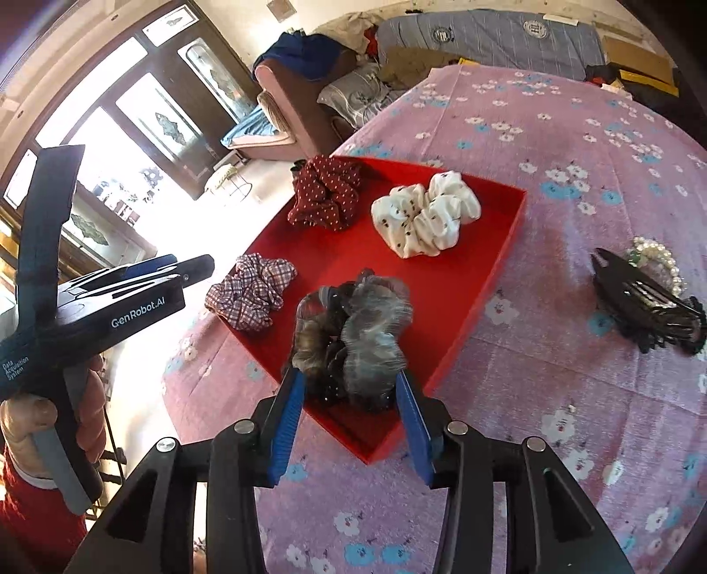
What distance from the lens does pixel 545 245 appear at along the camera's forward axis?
0.185m

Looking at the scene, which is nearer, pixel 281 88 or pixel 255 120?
pixel 281 88

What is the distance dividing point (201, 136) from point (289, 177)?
1.787 meters

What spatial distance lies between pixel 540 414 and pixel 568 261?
0.417 feet

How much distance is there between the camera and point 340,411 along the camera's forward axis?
0.193m

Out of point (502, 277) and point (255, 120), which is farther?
point (255, 120)

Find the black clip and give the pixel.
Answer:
(649, 303)

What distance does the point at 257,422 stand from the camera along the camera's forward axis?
0.080m

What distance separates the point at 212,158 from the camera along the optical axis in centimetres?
279.9

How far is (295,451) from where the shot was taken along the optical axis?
0.629 ft

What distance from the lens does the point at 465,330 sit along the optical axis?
0.541ft

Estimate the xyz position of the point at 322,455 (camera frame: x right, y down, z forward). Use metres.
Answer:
(-0.021, 0.115, 0.184)

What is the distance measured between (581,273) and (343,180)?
0.252 meters

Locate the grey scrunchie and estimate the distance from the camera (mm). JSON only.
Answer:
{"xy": [354, 335], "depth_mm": 147}

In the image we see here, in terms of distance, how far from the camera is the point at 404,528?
0.443ft

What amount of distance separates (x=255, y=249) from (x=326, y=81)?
5.659 ft

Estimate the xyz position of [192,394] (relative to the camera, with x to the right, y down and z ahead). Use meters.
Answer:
(-0.178, 0.102, 0.260)

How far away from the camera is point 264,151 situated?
7.154 feet

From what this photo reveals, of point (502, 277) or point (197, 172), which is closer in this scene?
point (502, 277)
